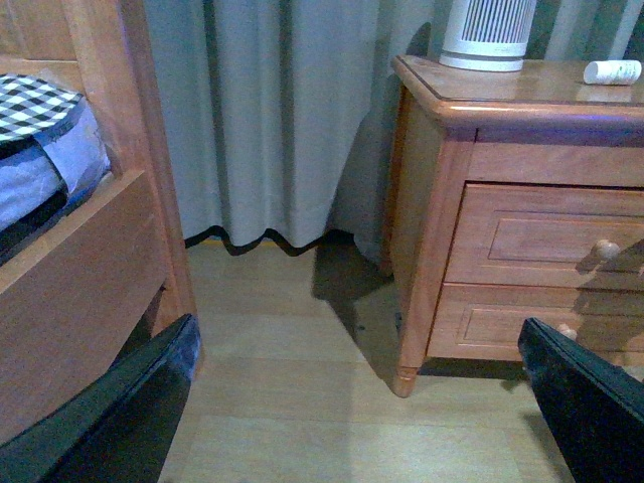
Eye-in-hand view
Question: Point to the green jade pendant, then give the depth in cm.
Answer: This photo doesn't show any green jade pendant.

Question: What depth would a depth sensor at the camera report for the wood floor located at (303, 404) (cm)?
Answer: 65.7 cm

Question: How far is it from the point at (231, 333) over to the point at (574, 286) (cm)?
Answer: 58.4 cm

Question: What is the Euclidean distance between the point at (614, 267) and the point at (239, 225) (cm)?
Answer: 74.9 cm

